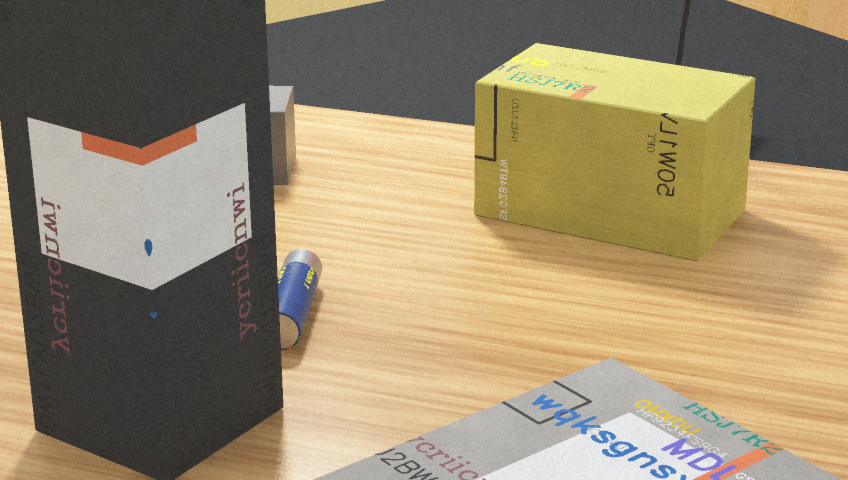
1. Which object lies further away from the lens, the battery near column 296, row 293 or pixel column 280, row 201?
Pixel column 280, row 201.
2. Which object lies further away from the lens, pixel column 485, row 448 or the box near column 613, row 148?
The box near column 613, row 148.
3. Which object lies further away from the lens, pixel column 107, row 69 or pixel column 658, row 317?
Pixel column 658, row 317.
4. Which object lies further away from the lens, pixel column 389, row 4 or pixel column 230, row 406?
Pixel column 389, row 4.
